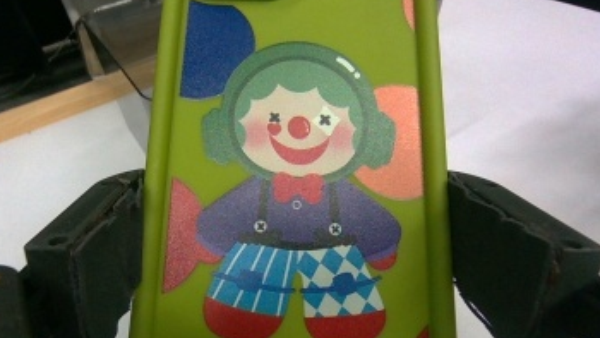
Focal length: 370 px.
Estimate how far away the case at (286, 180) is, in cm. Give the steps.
Physical size ≈ 6.8 cm
Opposite edges: (146, 180), (444, 180)
Apparent size = 444 - 146 = 298 px
Depth = focal length · physical size / apparent size = 370 · 6.8 / 298 = 8.4 cm
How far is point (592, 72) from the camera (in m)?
0.35
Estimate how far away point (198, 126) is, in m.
0.09
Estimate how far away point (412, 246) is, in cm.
8.3
